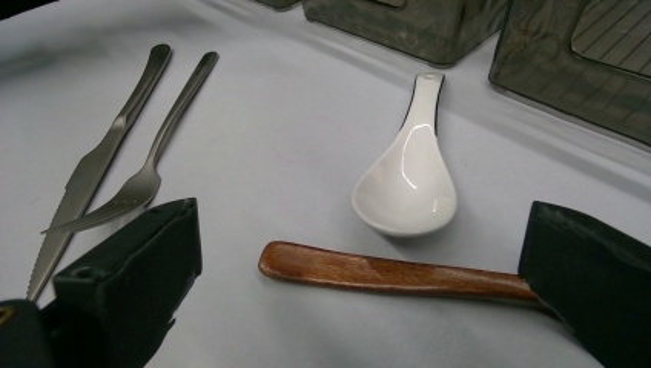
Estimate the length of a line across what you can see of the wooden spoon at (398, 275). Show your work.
Physical size: about 1.3 cm
Opposite edges: (396, 294), (401, 260)
Size in pixels = sqrt((401 - 396)^2 + (294 - 260)^2) = 34 px
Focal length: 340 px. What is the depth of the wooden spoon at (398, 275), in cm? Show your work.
Distance = focal length * physical size / size in pixels = 340 * 1.3 / 34 = 13.0 cm
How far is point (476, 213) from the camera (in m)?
0.14
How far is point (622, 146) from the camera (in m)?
0.16
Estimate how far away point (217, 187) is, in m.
0.18
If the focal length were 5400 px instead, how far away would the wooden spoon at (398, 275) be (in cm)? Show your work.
Distance = focal length * physical size / size in pixels = 5400 * 1.3 / 34 = 206.5 cm
